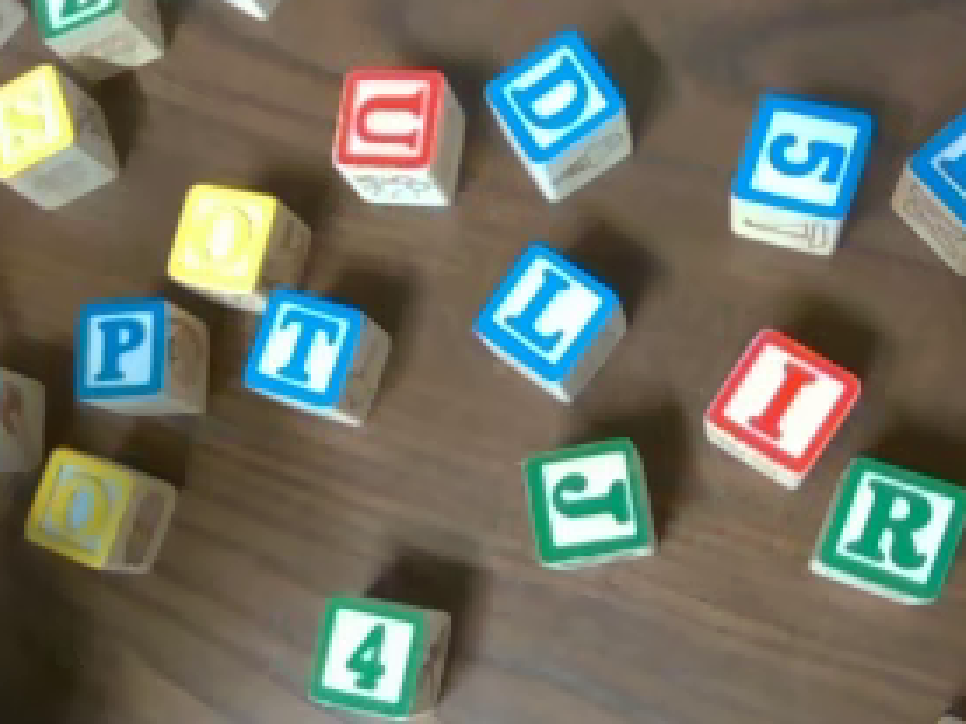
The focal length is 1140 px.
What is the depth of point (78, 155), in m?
0.364
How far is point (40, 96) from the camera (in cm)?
36.4
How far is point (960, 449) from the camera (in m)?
0.308
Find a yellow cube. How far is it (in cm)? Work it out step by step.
Pixel: (225, 243)
Edges: (175, 232), (307, 265)
Span in pixels = sqrt((307 - 175)^2 + (265 - 232)^2) = 136 px
True span ≈ 4.1 cm
Depth = focal length * true span / span in pixels = 1140 * 4.1 / 136 = 34.4 cm
